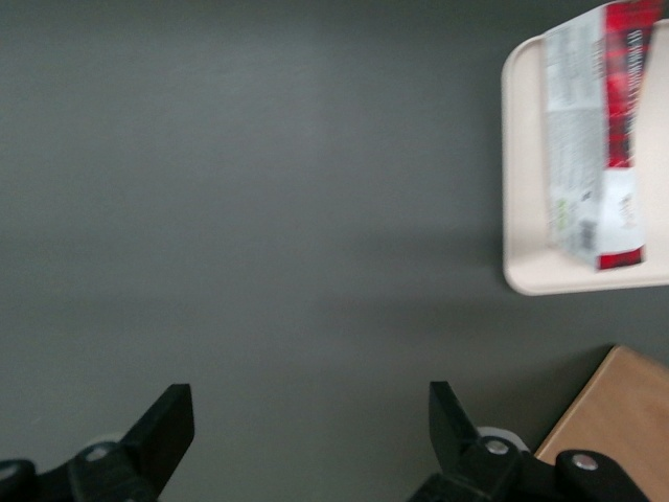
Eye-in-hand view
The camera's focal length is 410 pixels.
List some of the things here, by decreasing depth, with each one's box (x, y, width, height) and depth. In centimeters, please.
white plastic tray: [503, 20, 166, 275]; 45.1 cm
brown wooden board: [536, 346, 133, 155]; 41.6 cm
red and white box: [544, 0, 119, 270]; 32.7 cm

